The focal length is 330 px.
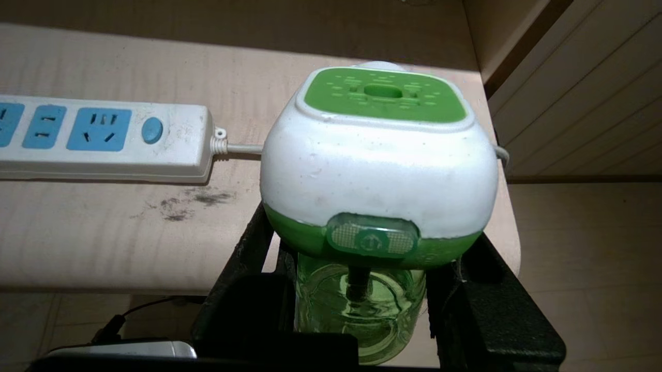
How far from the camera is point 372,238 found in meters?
0.074

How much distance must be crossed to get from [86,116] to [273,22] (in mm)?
192

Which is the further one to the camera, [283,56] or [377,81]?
[283,56]

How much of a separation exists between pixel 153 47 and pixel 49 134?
0.131 meters

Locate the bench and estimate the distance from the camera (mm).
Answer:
[78, 243], 219 mm

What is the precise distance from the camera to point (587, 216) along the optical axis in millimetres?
1087

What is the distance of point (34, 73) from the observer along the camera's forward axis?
0.282 m

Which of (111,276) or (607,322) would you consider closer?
(111,276)

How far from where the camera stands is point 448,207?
0.073 metres

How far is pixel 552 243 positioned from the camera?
1039 millimetres

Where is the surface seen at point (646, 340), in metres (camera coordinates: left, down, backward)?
(-0.910, 0.445, -0.945)

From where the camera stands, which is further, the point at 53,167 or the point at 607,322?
the point at 607,322

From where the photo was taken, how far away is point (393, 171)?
73mm

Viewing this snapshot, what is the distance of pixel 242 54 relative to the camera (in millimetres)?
309

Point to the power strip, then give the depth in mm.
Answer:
[104,136], 222 mm

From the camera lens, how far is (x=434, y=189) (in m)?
0.073

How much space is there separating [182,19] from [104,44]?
0.074 meters

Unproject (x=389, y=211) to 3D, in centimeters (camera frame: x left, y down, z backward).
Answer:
(-1.3, 0.5, -7.4)

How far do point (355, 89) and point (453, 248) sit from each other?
48 mm
